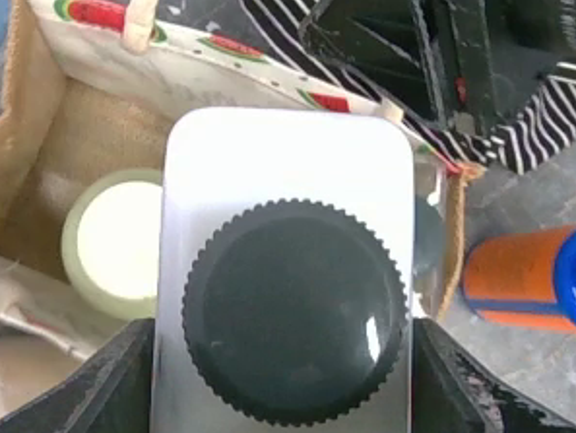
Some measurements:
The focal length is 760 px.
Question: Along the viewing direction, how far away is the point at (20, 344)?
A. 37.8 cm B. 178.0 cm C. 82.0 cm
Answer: A

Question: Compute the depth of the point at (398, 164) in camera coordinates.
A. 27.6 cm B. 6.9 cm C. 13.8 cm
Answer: C

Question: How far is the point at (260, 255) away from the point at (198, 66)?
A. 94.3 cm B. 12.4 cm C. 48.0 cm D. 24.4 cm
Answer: D

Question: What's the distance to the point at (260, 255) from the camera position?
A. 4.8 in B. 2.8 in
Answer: A

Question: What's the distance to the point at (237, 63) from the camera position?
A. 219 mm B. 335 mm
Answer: B

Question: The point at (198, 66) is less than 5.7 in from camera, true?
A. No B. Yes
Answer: A

